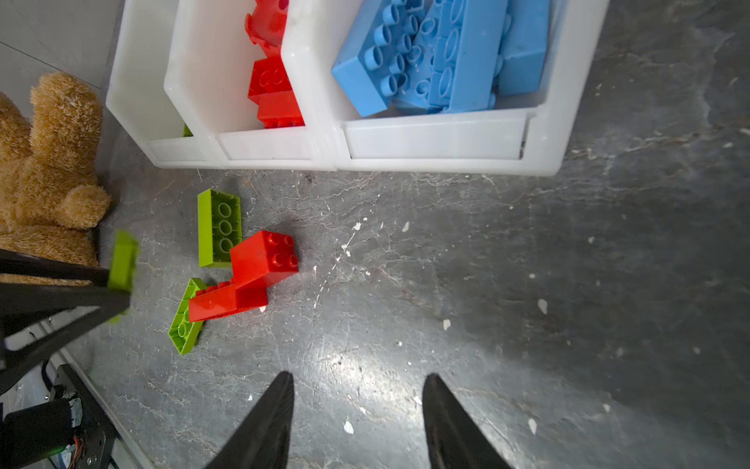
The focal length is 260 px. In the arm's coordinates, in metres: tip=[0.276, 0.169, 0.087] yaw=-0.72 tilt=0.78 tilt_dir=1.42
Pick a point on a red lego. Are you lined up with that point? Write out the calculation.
Red lego: pixel (264, 259)
Going straight down, the gripper lands at: (424, 343)
Offset right in the picture: about -0.107 m
Offset up in the picture: about 0.050 m
Picture right, in the arm's axes = (cos(yaw), sin(yaw)) = (cos(-0.72), sin(-0.72)) = (0.752, -0.659)
Picture up, in the arm's axes = (-sin(yaw), cos(yaw)) = (0.659, 0.752)
Move = offset right * picture right + offset up * picture up = -0.107 * (0.752, -0.659) + 0.050 * (0.659, 0.752) = (-0.048, 0.108) m
New position = tip + move = (0.276, 0.169) + (-0.048, 0.108) = (0.228, 0.277) m
Distance to move = sqrt((-0.048)^2 + 0.108^2) = 0.118 m
Lined up (within 0.02 m)? 0.118 >= 0.02, so no
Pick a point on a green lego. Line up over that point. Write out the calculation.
Green lego: pixel (220, 215)
Going straight down, the gripper lands at: (424, 343)
Offset right in the picture: about -0.178 m
Offset up in the picture: about 0.090 m
Picture right, in the arm's axes = (cos(yaw), sin(yaw)) = (cos(-0.72), sin(-0.72)) = (0.752, -0.659)
Picture up, in the arm's axes = (-sin(yaw), cos(yaw)) = (0.659, 0.752)
Move = offset right * picture right + offset up * picture up = -0.178 * (0.752, -0.659) + 0.090 * (0.659, 0.752) = (-0.075, 0.185) m
New position = tip + move = (0.276, 0.169) + (-0.075, 0.185) = (0.201, 0.354) m
Distance to move = sqrt((-0.075)^2 + 0.185^2) = 0.200 m
Lined up to begin with (within 0.02 m)? 0.200 >= 0.02, so no
